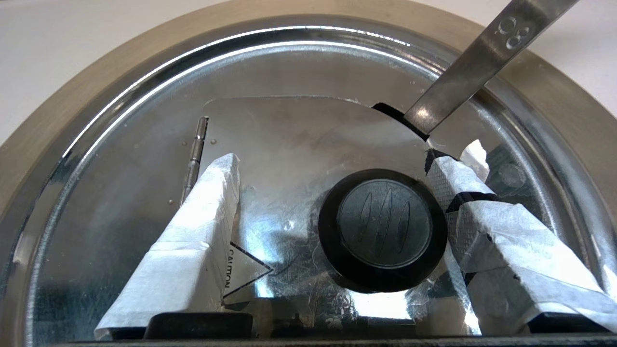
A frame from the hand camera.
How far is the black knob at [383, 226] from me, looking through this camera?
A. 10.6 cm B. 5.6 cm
A.
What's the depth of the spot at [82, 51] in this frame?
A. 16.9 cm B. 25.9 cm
A.
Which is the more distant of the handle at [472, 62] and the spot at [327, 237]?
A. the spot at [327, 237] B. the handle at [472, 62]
B.
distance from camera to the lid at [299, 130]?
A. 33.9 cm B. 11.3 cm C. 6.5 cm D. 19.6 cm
B.
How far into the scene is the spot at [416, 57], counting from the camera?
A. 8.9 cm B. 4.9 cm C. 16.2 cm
C.
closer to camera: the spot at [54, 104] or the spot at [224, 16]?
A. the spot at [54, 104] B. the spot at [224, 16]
A.
